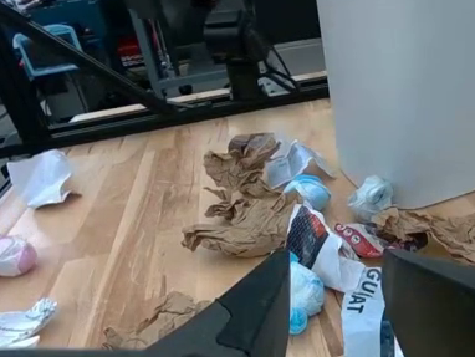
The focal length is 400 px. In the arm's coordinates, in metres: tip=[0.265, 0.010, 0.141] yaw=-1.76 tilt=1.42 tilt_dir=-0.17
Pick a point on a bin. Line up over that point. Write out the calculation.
Bin: pixel (445, 82)
Going straight down, the gripper lands: below the image
Offset right in the image ≈ 0.107 m
Offset up in the image ≈ 0.245 m
Image right, in the arm's axes = (cos(yaw), sin(yaw)) = (cos(-1.76), sin(-1.76)) = (-0.188, -0.982)
Image up, in the arm's axes = (-sin(yaw), cos(yaw)) = (0.982, -0.188)
Move = offset right · image right + offset up · image up = 0.107 · (-0.188, -0.982) + 0.245 · (0.982, -0.188) = (0.220, -0.151) m
New position = tip + move = (0.265, 0.010) + (0.220, -0.151) = (0.485, -0.141) m
Distance to move = √(0.220² + (-0.151)²) = 0.267 m
Lined up before the move (within 0.02 m)? 0.267 ≥ 0.02, so no
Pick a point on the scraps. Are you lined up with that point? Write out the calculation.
Scraps: pixel (308, 235)
Going straight down, the gripper lands: below the image
Offset right in the image ≈ -0.020 m
Offset up in the image ≈ 0.185 m
Image right, in the arm's axes = (cos(yaw), sin(yaw)) = (cos(-1.76), sin(-1.76)) = (-0.188, -0.982)
Image up, in the arm's axes = (-sin(yaw), cos(yaw)) = (0.982, -0.188)
Move = offset right · image right + offset up · image up = -0.020 · (-0.188, -0.982) + 0.185 · (0.982, -0.188) = (0.185, -0.015) m
New position = tip + move = (0.265, 0.010) + (0.185, -0.015) = (0.450, -0.005) m
Distance to move = √(0.185² + (-0.015)²) = 0.186 m
Lined up (within 0.02 m)? 0.186 ≥ 0.02, so no
